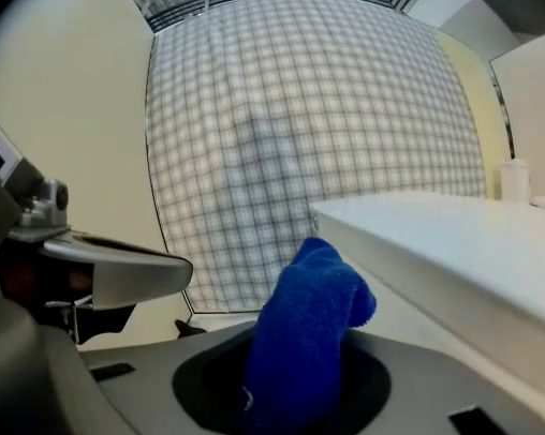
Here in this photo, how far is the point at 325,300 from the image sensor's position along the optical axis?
0.069m

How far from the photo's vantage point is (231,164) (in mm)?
607

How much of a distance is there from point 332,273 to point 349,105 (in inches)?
27.60

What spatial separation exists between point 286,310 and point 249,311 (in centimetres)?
74.1

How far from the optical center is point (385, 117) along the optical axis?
518 mm

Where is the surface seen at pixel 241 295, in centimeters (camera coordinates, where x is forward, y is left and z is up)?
(65.9, 14.0, -33.8)

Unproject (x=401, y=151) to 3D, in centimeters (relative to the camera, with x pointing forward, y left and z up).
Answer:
(53.0, -51.4, 28.7)

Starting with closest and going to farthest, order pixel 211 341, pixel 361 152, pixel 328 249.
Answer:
pixel 211 341
pixel 328 249
pixel 361 152

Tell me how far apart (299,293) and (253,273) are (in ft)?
1.934

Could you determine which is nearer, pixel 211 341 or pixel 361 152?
pixel 211 341

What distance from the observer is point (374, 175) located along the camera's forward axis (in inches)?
21.88

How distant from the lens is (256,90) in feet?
1.830

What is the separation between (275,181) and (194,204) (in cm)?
34.1

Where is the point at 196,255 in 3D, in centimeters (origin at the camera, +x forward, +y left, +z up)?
(67.7, 33.7, -16.1)

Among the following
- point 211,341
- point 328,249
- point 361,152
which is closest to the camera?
point 211,341

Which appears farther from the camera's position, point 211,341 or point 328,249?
point 328,249

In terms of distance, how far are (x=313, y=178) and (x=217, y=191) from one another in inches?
14.48

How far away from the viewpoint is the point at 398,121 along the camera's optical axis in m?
0.514

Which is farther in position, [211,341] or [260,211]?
[260,211]

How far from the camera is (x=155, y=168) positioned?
0.653 meters

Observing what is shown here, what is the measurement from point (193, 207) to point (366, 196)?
690 millimetres

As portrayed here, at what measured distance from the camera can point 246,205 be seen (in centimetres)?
62.2

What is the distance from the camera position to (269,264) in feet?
2.055
